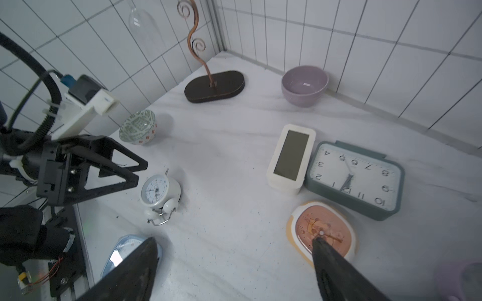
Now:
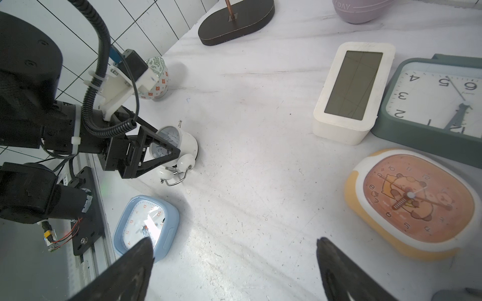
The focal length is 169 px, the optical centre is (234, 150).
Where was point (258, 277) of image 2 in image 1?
[226, 300]
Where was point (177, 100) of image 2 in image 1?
[163, 148]
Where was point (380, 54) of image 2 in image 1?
[307, 136]
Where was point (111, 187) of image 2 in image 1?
[95, 225]
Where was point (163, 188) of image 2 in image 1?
[149, 228]
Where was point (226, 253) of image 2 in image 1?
[202, 283]
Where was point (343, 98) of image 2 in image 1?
[285, 163]
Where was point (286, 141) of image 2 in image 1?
[250, 189]
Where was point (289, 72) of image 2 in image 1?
[254, 135]
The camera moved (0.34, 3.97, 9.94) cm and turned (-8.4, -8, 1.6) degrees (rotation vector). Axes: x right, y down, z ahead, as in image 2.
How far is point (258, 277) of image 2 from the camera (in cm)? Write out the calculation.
In image 1: (226, 300)
Lens distortion: small, but non-square pixels can throw off triangulation
Estimated depth ~ 22.3 cm
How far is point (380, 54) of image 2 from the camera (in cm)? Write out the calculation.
In image 1: (307, 136)
Lens distortion: small, but non-square pixels can throw off triangulation
Estimated depth ~ 24.2 cm
